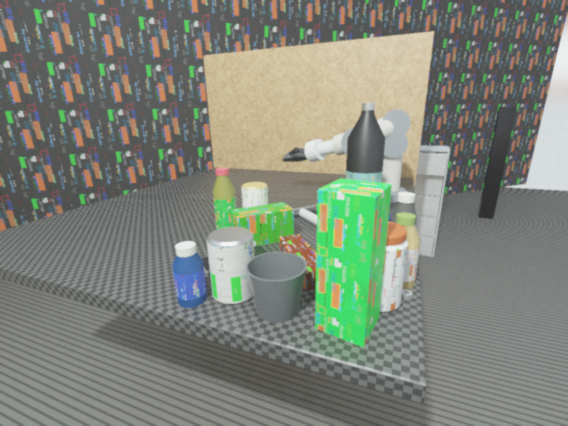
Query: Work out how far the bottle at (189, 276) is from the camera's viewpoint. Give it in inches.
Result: From where the picture was taken, the bottle at (189, 276) is about 18.2 inches away.
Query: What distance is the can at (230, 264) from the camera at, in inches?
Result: The picture puts the can at (230, 264) at a depth of 18.0 inches.
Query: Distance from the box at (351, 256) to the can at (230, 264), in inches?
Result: The 3D distance between the can at (230, 264) and the box at (351, 256) comes to 7.5 inches.
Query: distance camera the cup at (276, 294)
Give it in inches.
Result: Along the camera's viewing axis, the cup at (276, 294) is 16.3 inches out.
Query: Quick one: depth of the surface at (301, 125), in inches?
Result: Along the camera's viewing axis, the surface at (301, 125) is 58.5 inches out.
